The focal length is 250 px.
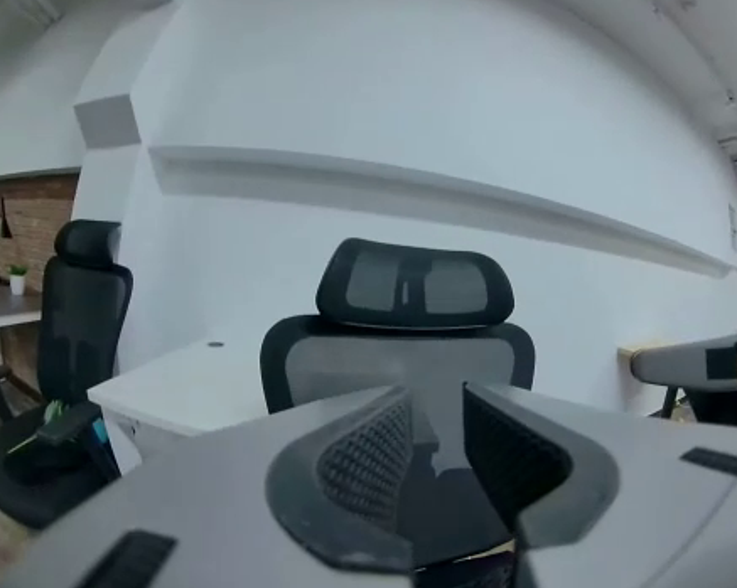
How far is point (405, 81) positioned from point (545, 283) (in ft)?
3.506

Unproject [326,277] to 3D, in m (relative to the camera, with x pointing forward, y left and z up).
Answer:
(0.391, 0.064, 0.025)

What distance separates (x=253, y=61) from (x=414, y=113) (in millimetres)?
669

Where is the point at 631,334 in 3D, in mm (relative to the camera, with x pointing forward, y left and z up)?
(1052, -1585, -318)

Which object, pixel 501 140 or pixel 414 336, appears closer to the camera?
pixel 414 336

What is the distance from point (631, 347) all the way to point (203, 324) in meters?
2.220

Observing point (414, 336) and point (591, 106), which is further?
point (591, 106)

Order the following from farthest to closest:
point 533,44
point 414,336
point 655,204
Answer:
point 655,204
point 533,44
point 414,336

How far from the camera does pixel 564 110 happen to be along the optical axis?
0.778 meters

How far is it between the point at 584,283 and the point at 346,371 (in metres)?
1.266

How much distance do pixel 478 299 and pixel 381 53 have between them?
3.330 ft

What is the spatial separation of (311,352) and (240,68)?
3.523 feet

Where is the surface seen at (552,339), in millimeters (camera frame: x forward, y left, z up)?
(1018, -866, -248)

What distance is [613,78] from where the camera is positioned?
2.452 feet

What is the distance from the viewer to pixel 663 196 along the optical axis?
83.1cm

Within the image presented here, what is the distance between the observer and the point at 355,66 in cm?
75.2

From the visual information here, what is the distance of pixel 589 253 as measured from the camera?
0.976 meters

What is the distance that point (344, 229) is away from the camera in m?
0.935

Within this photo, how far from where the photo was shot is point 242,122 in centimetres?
76.9

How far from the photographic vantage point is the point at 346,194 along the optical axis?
920 millimetres

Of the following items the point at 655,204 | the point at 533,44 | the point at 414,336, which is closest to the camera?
the point at 414,336

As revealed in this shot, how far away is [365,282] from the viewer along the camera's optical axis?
42.7cm
